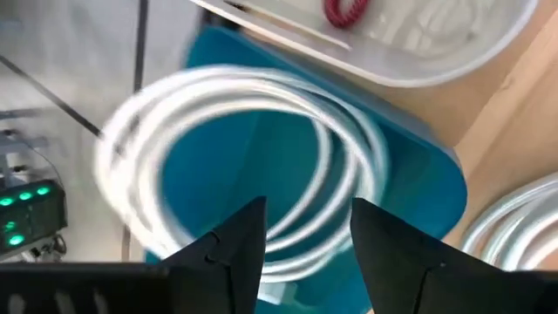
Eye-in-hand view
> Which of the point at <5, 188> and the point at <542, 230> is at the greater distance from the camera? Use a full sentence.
Checking the point at <5, 188> against the point at <542, 230>, the farther from the camera turns out to be the point at <5, 188>.
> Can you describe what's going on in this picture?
A dark two-fingered gripper reaches in from the bottom edge, with a loose coil of white tubing or cable just beyond its fingers, over a teal container. A clear plastic container holding a red coiled item sits at the top, and another pale coil lies at the right. On the left, part of a dark device shows glowing green lights.
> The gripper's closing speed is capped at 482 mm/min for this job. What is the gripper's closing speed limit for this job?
482 mm/min
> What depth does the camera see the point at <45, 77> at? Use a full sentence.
The range from the camera to the point at <45, 77> is 2.133 metres.
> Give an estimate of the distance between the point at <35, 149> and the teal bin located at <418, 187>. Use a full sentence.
The point at <35, 149> and the teal bin located at <418, 187> sit about 3.346 metres from each other.
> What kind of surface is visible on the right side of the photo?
It's a light brown surface that looks like wood.
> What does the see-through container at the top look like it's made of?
It looks like clear plastic.
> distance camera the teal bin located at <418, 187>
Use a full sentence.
The depth of the teal bin located at <418, 187> is 0.150 metres.
